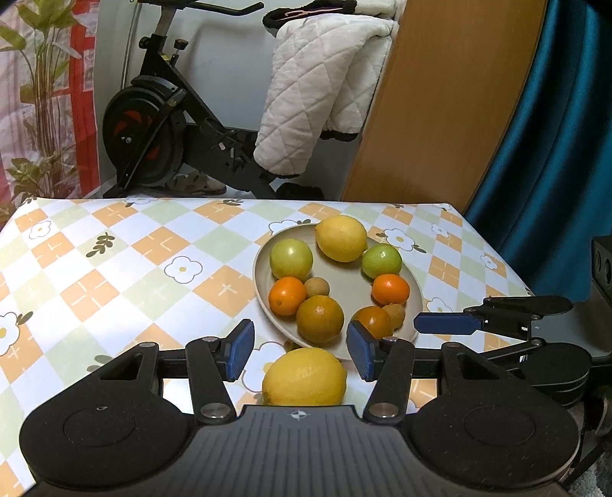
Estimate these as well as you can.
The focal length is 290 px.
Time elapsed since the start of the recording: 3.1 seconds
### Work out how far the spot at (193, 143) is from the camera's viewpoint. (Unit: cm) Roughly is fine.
From the look of it, the spot at (193, 143) is 102 cm from the camera.

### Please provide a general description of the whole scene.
A table with a checked, floral covering holds a round plate of assorted fruit, with a black robotic gripper in the foreground. An exercise bike and a white quilted garment are visible behind the table. A wooden panel and a blue-green curtain appear on the right.

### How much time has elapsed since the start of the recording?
3.1 seconds

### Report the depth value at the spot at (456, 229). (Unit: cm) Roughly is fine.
The spot at (456, 229) has a depth from the camera of 53 cm.

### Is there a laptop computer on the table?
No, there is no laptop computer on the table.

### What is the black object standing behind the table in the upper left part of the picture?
It is an exercise bike.

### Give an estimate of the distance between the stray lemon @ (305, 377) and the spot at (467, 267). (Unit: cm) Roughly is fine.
distance from the stray lemon @ (305, 377) to the spot at (467, 267) is roughly 38 cm

